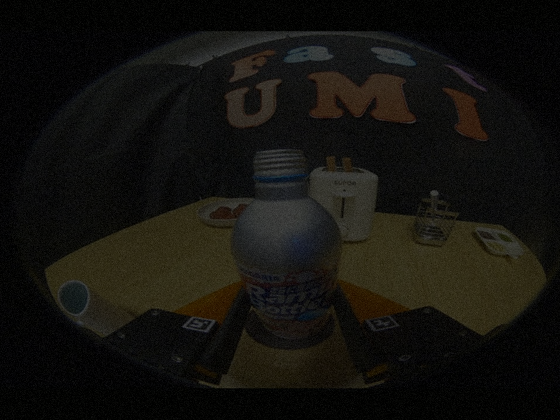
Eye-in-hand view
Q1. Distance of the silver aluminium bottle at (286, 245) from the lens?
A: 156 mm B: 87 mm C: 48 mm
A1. B

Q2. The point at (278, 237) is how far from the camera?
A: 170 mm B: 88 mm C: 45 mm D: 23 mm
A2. B

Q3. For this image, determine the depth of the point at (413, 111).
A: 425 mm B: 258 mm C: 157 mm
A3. A

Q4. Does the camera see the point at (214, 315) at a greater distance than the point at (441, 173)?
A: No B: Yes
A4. A

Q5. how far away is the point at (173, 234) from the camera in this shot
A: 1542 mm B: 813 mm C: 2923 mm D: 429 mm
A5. D

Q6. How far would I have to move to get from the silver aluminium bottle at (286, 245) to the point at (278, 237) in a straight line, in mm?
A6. 6 mm.

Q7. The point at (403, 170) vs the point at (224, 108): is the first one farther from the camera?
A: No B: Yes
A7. A

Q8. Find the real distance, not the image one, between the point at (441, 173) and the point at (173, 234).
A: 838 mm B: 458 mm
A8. A

